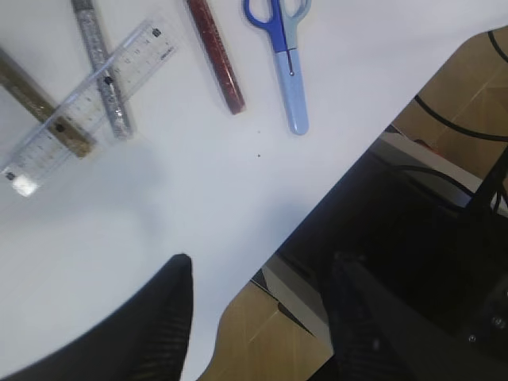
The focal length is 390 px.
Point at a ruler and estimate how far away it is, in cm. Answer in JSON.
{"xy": [41, 152], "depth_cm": 29.7}
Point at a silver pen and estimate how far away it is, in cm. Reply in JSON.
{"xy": [115, 111], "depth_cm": 29.2}
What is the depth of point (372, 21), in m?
0.32
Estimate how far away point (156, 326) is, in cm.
8.3
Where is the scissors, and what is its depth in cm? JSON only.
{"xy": [281, 28], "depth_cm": 30.6}
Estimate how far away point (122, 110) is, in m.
0.29
